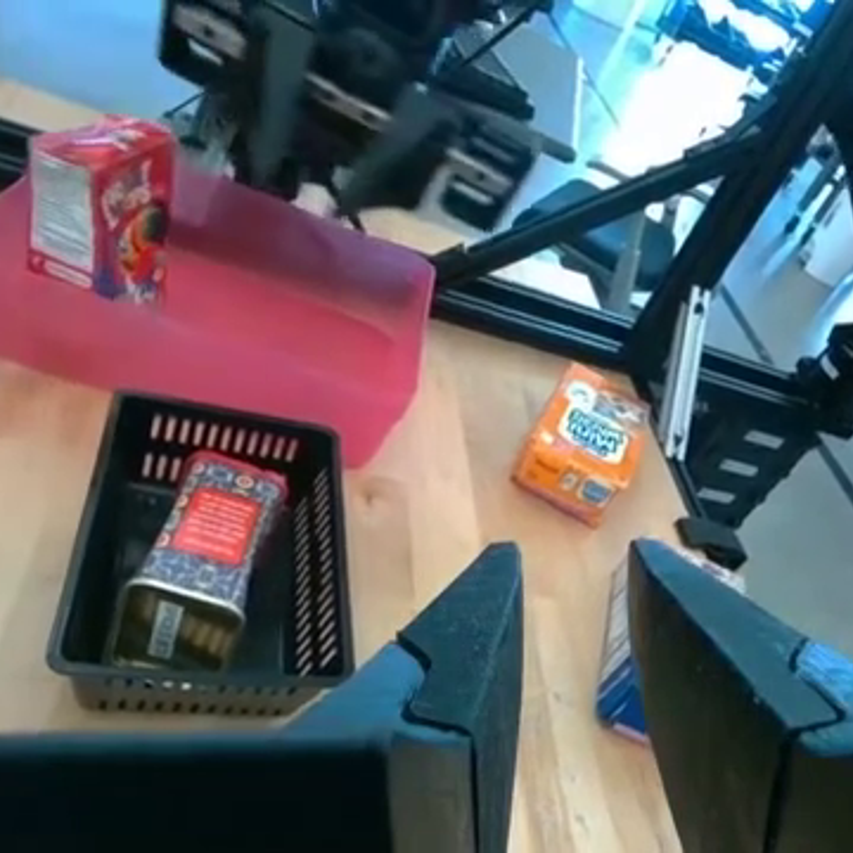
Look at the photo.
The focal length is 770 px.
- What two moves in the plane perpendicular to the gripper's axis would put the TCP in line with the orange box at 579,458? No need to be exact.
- right 2 in, down 5 in
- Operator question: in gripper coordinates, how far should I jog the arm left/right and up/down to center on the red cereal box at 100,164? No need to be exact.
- left 8 in, up 2 in
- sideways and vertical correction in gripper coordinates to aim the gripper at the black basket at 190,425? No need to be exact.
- left 6 in, down 3 in
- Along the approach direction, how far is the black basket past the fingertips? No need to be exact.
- around 10 in
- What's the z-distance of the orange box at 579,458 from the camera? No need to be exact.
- around 20 in
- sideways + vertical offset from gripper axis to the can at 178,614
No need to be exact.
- left 5 in, down 4 in
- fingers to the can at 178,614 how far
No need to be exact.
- around 9 in
